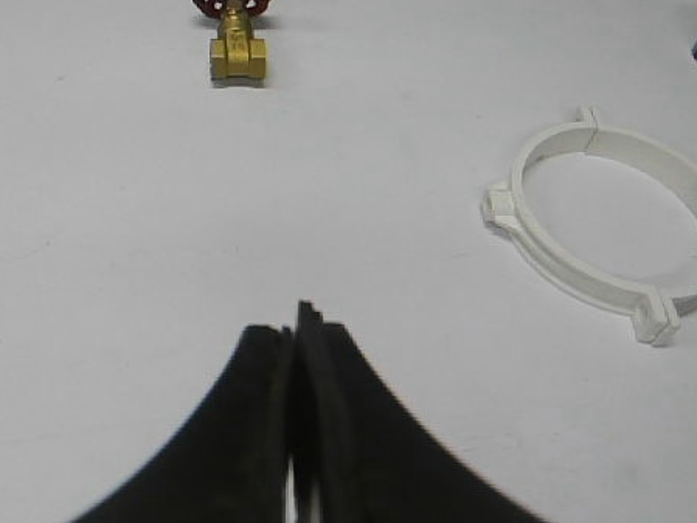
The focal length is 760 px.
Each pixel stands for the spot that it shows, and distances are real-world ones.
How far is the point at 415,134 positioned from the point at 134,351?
0.211 meters

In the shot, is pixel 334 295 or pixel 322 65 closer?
pixel 334 295

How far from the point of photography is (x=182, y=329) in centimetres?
35.8

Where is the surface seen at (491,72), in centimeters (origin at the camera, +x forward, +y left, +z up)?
(49.6, -9.3, 12.3)

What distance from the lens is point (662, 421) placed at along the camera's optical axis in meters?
0.365

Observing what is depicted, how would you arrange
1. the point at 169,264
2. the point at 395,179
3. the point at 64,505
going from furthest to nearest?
the point at 395,179
the point at 169,264
the point at 64,505

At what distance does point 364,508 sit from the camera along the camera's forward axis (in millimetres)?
72

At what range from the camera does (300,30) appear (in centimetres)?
50.1

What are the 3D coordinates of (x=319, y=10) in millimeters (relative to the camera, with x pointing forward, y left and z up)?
(516, 20, 174)

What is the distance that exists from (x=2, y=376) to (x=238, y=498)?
296 millimetres

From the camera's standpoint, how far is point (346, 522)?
7.3 centimetres

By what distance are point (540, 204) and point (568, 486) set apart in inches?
6.28

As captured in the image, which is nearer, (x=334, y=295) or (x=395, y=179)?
(x=334, y=295)

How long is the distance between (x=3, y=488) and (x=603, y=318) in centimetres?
28.5

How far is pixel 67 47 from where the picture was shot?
46.2 cm

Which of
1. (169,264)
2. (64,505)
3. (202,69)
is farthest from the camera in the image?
(202,69)

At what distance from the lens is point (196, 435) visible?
0.284 feet

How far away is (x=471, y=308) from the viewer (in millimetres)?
388

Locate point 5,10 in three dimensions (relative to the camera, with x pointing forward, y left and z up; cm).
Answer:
(47.5, 22.4, 16.4)

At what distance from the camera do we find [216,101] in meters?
0.450

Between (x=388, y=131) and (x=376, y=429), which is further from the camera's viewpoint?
(x=388, y=131)

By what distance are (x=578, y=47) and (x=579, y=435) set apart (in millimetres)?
281

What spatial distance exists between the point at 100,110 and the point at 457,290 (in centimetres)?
22.9
